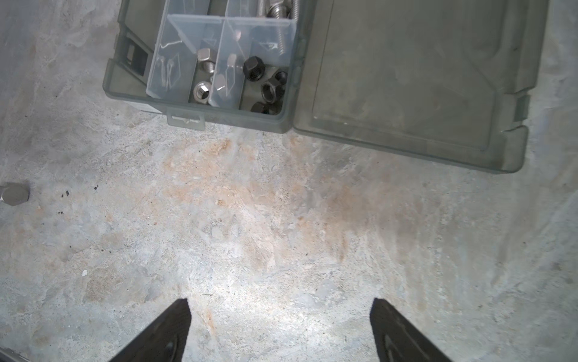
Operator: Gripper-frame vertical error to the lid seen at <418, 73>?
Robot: For the arm to point straight at the lid seen at <418, 73>, its up/down shift in the end effector's frame is 0.097 metres up.
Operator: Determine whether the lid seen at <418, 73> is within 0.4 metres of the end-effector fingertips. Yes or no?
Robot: yes
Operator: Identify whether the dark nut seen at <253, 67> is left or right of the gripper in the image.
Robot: Hmm, left.
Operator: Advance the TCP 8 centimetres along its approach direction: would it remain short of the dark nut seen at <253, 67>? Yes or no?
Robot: yes
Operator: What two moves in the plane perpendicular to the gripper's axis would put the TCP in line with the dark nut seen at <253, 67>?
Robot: Move 0.024 metres to the left and 0.103 metres up.
